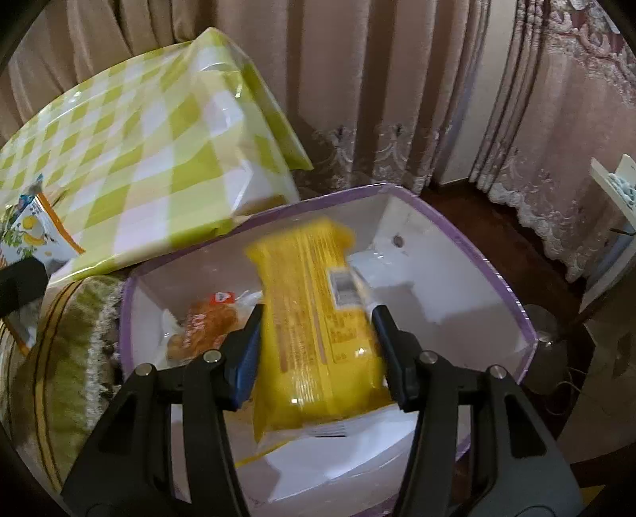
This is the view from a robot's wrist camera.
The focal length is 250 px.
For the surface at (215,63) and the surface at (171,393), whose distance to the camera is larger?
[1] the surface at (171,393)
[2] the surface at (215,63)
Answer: [2] the surface at (215,63)
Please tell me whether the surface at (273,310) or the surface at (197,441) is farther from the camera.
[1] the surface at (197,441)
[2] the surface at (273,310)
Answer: [2] the surface at (273,310)
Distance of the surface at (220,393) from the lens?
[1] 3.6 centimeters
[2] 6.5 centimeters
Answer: [2] 6.5 centimeters
